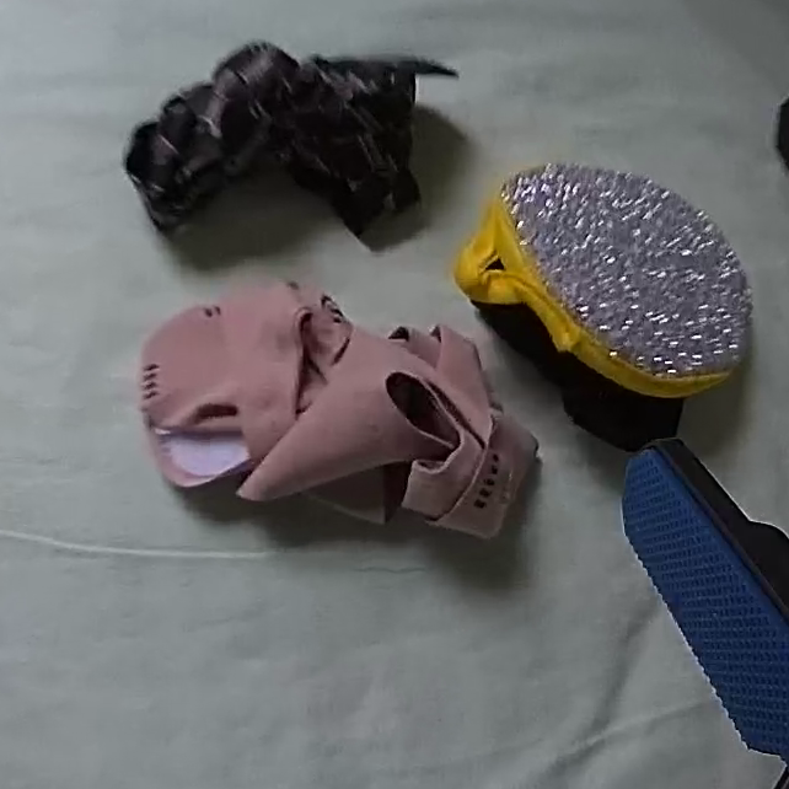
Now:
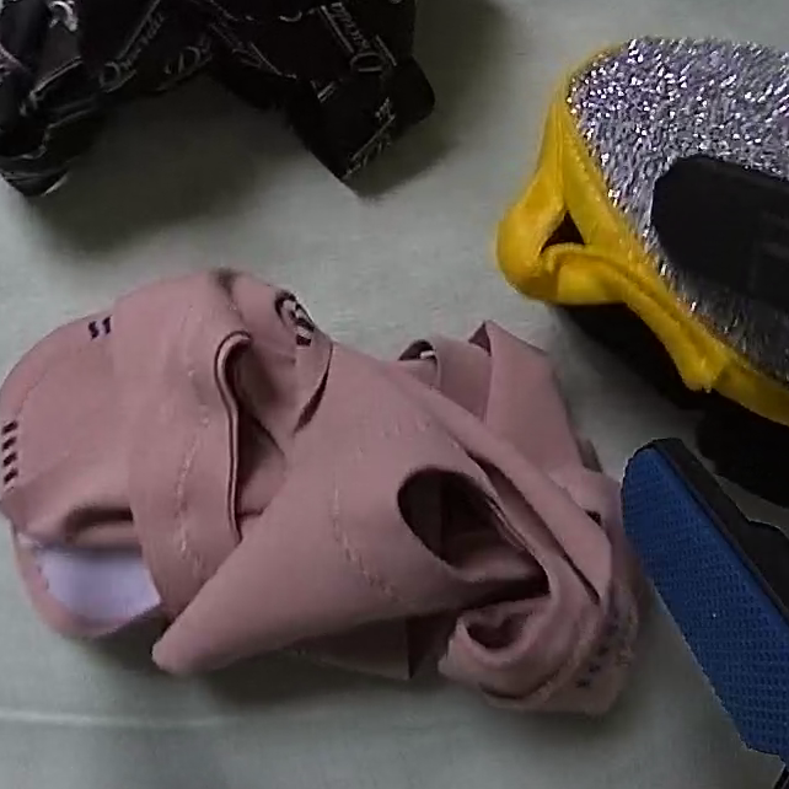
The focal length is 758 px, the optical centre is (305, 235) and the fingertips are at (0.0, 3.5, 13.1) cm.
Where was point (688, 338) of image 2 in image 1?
[560, 322]
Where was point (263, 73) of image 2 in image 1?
[319, 171]
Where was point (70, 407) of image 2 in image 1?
[194, 354]
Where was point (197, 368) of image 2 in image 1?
[280, 329]
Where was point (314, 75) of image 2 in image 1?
[349, 175]
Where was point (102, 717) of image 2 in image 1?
[189, 551]
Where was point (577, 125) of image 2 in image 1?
[505, 208]
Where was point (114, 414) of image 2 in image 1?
[225, 356]
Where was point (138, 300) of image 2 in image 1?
[239, 296]
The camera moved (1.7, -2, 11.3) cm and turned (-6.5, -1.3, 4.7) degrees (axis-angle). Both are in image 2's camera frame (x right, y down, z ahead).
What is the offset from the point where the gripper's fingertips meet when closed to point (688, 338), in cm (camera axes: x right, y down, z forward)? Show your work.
Match in image 1: (560, 322)
Lens distortion: too large to triangulate
Depth by eye: about 11.1 cm
Right of the camera: about 6.2 cm
Down from the camera: about 1.7 cm
Offset = (right, down, depth) - fingertips = (6.2, 1.7, 11.1) - (0.0, 3.5, 13.1) = (6.2, -1.8, -2.0) cm
Between the fingers? no
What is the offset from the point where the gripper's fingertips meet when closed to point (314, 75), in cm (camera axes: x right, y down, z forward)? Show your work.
Match in image 1: (349, 175)
Lens distortion: small
With the camera's turn undone = (349, 175) rotated by (6.5, 1.3, -4.7) degrees = (358, 83)
Shift in x = 358 - 314 = 44 px
Pixels from centre = 358 - 305 = 53 px
Depth = (focal length * move right - pixels from centre * move ahead) / shift = (758 * 1.7 - 53 * 11.3) / 44 = (1288.6 - 598.9) / 44 = 689.7 / 44 = 15.7 cm
Right of the camera = (x - centre x) * depth / focal length = (314 - 305) * 15.7 / 758 = 0.2 cm
Down from the camera = (y - centre y) * depth / focal length = (75 - 235) * 15.7 / 758 = -3.3 cm
Offset = (right, down, depth) - fingertips = (0.2, -3.3, 15.7) - (0.0, 3.5, 13.1) = (0.2, -6.8, 2.6) cm
Between the fingers? no
